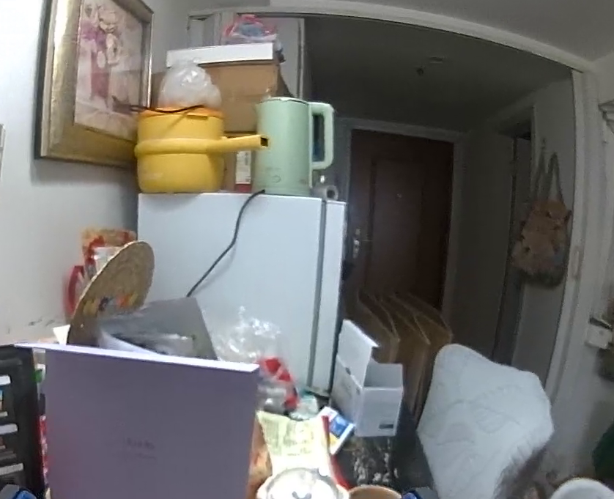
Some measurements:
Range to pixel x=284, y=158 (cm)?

106.4 centimetres

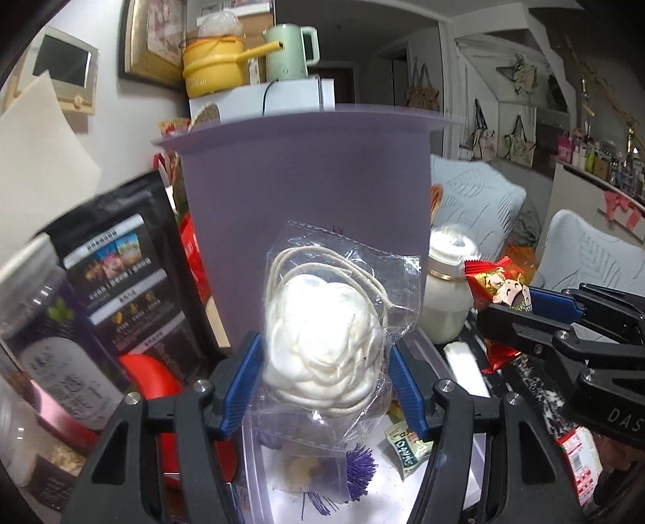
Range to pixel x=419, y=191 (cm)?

20.9 centimetres

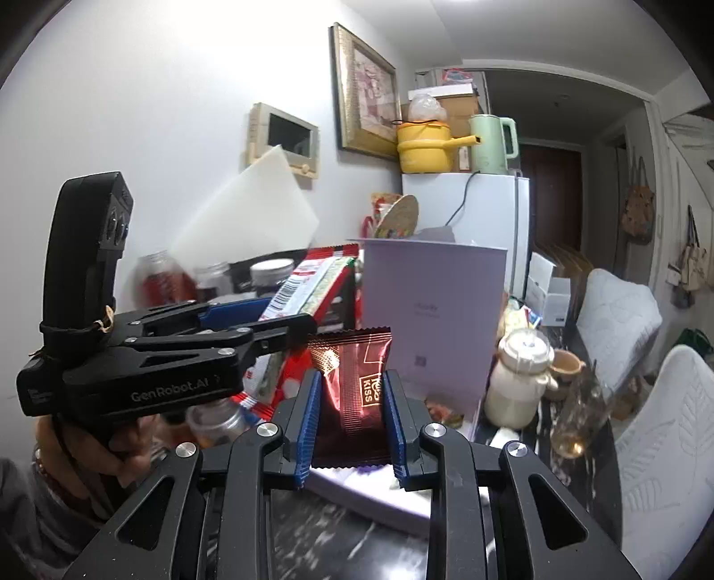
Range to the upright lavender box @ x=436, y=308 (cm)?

38.7 centimetres

